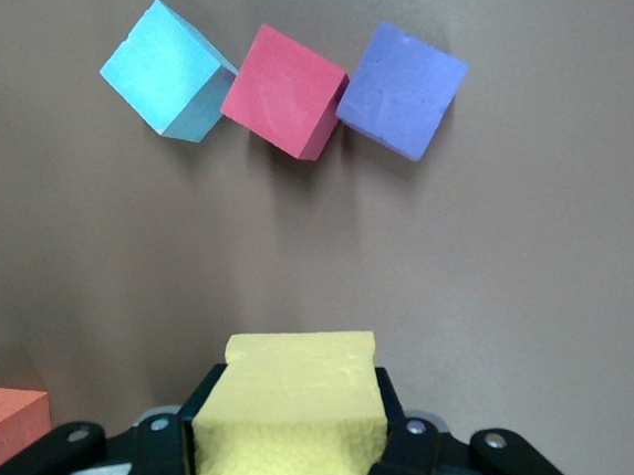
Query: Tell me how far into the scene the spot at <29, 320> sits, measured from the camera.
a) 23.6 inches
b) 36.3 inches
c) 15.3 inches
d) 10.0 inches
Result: c
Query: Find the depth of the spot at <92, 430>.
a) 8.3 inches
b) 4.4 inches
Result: b
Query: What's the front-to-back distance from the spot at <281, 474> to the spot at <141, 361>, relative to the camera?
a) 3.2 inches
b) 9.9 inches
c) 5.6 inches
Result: b
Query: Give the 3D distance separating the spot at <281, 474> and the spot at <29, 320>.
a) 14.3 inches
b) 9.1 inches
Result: a
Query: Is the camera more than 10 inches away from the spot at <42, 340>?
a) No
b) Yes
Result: b
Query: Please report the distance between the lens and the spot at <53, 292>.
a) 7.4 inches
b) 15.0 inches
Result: b
